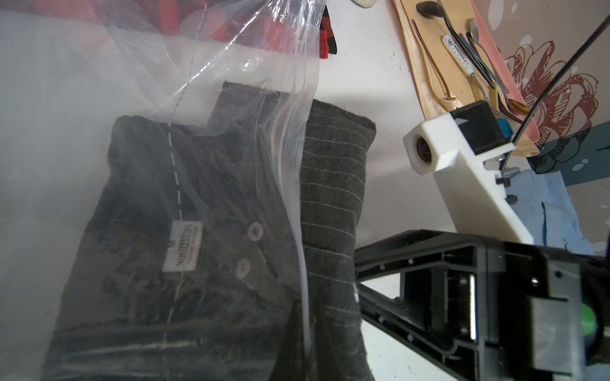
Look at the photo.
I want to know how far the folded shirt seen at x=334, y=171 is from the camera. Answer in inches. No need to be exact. 6 in
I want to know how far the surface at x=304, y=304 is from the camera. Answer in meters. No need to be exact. 0.09 m
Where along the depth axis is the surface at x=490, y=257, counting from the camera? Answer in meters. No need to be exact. 0.11 m
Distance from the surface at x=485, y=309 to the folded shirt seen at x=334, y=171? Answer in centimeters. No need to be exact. 11 cm
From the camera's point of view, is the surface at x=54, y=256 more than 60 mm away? Yes
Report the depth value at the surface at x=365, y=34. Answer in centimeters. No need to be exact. 32 cm
